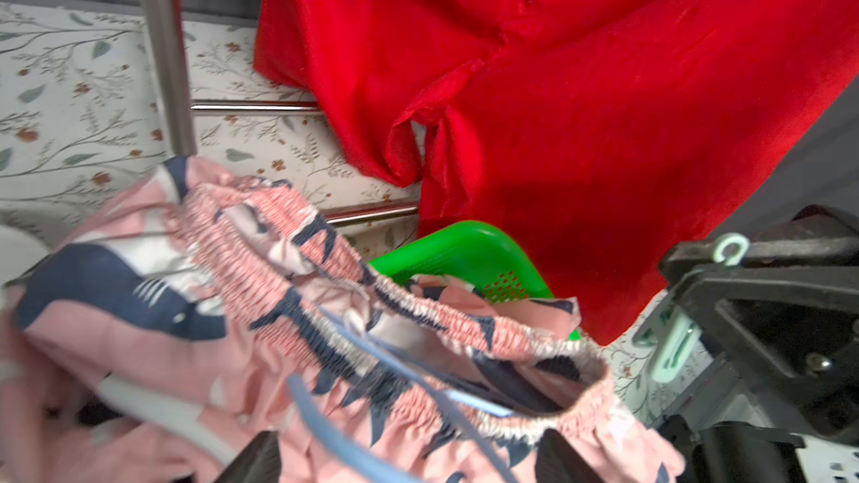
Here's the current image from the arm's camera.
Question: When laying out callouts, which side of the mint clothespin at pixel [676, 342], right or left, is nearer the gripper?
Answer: Left.

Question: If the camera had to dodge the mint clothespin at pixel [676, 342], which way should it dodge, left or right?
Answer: Left.

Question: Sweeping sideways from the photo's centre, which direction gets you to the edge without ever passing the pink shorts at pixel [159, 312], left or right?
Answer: Right.

